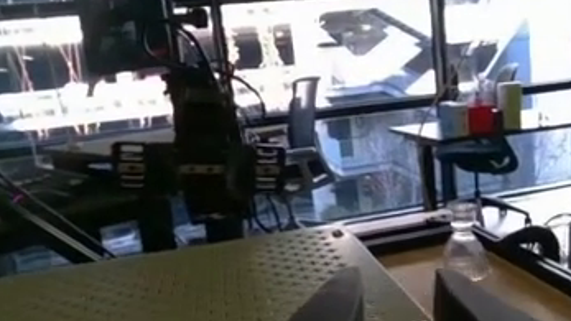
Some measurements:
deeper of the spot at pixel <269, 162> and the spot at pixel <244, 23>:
the spot at pixel <244, 23>
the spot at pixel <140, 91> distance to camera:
11.3 feet
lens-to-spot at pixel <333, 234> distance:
1.2 feet
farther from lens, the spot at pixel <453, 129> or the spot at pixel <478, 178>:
the spot at pixel <478, 178>
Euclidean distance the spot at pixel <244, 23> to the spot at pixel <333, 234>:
11.1 feet
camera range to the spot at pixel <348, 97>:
12.3 feet
